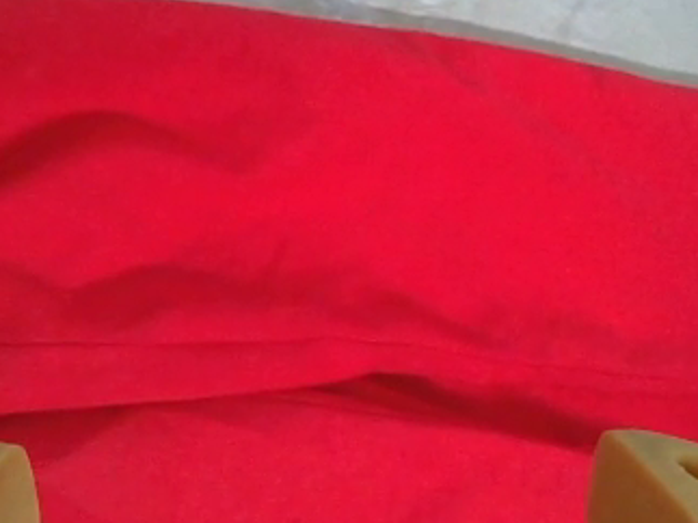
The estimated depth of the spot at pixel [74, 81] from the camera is 0.16 metres.
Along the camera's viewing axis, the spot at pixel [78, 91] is 0.16 metres out.
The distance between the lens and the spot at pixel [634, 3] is 0.26 metres.
